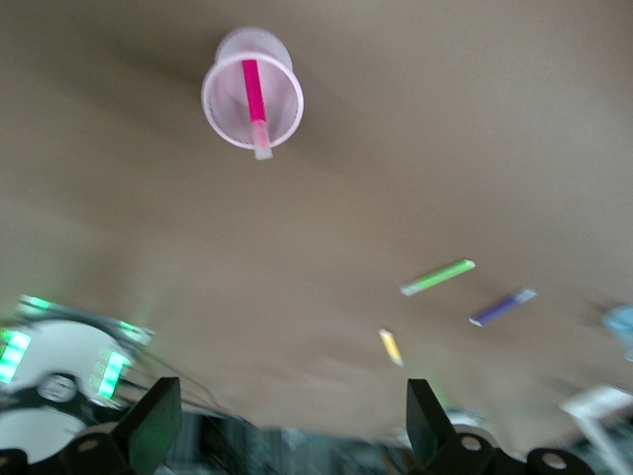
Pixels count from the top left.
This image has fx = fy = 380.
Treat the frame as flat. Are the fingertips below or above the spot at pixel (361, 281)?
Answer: Below.
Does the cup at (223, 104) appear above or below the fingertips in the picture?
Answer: Above.
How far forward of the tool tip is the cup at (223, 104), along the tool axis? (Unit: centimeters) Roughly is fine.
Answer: Approximately 24 centimeters.
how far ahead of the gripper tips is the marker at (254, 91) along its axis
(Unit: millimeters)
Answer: Approximately 232 millimeters.
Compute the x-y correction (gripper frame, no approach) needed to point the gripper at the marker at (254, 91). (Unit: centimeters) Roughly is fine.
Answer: Left 5 centimeters, then up 19 centimeters.
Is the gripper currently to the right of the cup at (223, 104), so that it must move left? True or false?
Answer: True.
